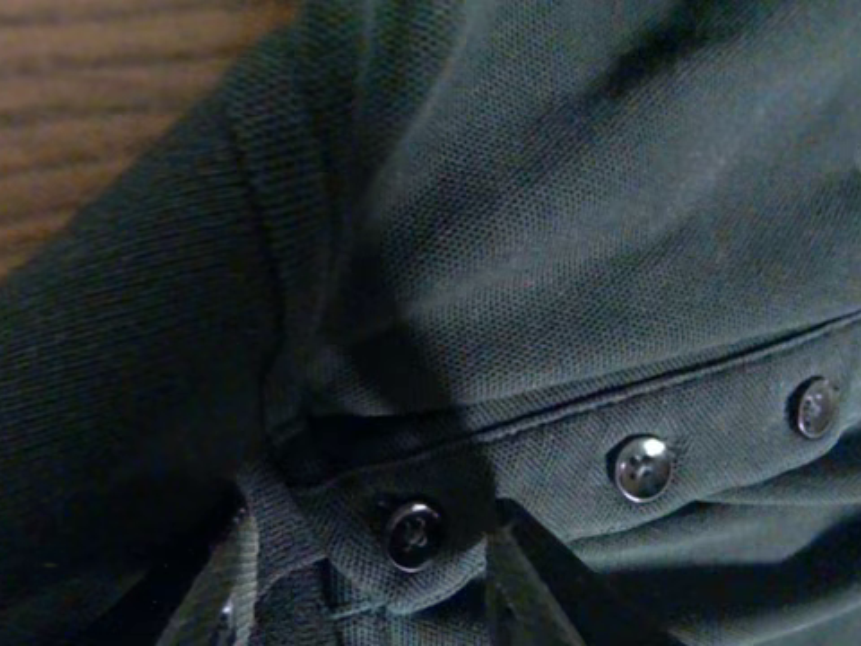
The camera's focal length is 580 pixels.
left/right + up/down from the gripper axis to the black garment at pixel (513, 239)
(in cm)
2.6 to the right and 4.4 up
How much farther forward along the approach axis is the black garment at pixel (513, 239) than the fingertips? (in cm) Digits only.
1.8
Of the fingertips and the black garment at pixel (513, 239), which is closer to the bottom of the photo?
the fingertips
